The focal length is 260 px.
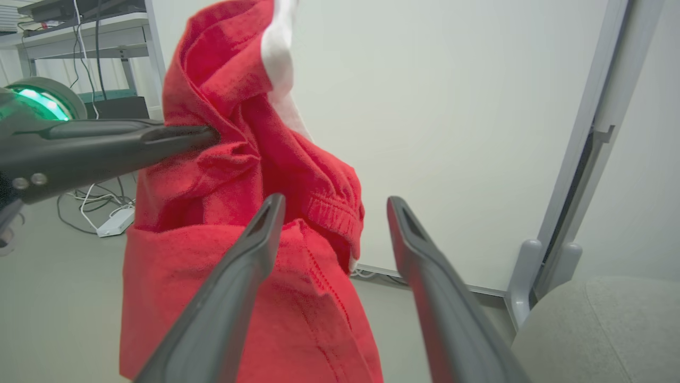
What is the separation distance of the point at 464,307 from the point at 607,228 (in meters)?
0.726

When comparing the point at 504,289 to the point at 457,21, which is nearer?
the point at 457,21

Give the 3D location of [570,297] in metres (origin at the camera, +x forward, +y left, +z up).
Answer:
(0.337, -0.316, -0.147)

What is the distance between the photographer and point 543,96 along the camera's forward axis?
0.473m

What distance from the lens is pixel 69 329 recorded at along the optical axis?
2.057ft

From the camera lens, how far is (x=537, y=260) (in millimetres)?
602

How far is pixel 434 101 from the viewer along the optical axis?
533 millimetres

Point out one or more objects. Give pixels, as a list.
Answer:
- garment (191, 266)

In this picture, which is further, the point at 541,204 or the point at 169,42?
the point at 169,42

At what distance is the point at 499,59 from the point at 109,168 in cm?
58.8

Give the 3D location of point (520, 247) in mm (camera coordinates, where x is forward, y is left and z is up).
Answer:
(600, -431, -137)

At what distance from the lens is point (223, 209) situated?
11.8cm

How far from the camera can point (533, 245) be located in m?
0.582

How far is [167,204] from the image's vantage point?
0.369 ft

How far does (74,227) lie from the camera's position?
1.071m

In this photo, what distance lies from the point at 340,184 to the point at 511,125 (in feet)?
1.710

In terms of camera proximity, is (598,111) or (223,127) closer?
(223,127)
